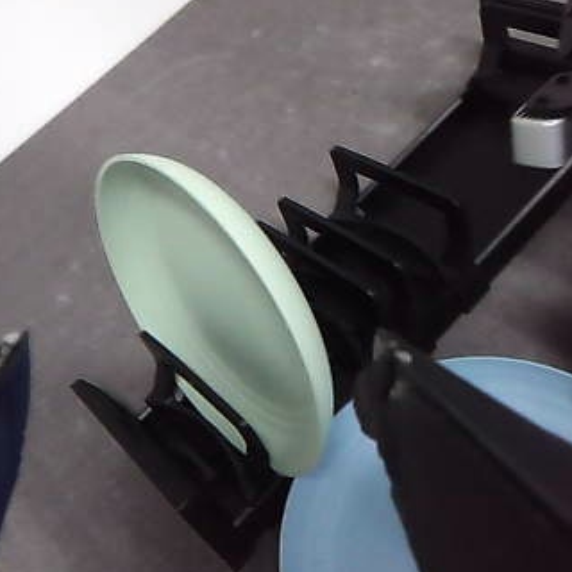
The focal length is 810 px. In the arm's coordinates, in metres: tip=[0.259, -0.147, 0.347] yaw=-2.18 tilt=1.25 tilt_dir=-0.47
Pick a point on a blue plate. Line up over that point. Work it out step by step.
Blue plate: pixel (349, 569)
Going straight down, the gripper lands: below the picture
Gap right in the picture ≈ -0.060 m
Gap up in the picture ≈ 0.119 m
Picture right, in the arm's axes = (cos(yaw), sin(yaw)) = (cos(-2.18), sin(-2.18)) = (-0.572, -0.820)
Picture up, in the arm's axes = (-sin(yaw), cos(yaw)) = (0.820, -0.572)
Move = gap right * picture right + gap up * picture up = -0.060 * (-0.572, -0.820) + 0.119 * (0.820, -0.572) = (0.132, -0.019) m
New position = tip + move = (0.259, -0.147) + (0.132, -0.019) = (0.391, -0.166) m
Distance to move = sqrt(0.132^2 + (-0.019)^2) = 0.133 m
Already lined up (within 0.02 m)? 0.133 >= 0.02, so no
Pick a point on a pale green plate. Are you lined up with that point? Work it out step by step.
Pale green plate: pixel (210, 288)
Going straight down, the gripper lands: below the picture
Gap right in the picture ≈ -0.096 m
Gap up in the picture ≈ 0.251 m
Picture right, in the arm's axes = (cos(yaw), sin(yaw)) = (cos(-2.18), sin(-2.18)) = (-0.572, -0.820)
Picture up, in the arm's axes = (-sin(yaw), cos(yaw)) = (0.820, -0.572)
Move = gap right * picture right + gap up * picture up = -0.096 * (-0.572, -0.820) + 0.251 * (0.820, -0.572) = (0.261, -0.065) m
New position = tip + move = (0.259, -0.147) + (0.261, -0.065) = (0.520, -0.212) m
Distance to move = sqrt(0.261^2 + (-0.065)^2) = 0.269 m
Lined up (within 0.02 m)? 0.269 >= 0.02, so no
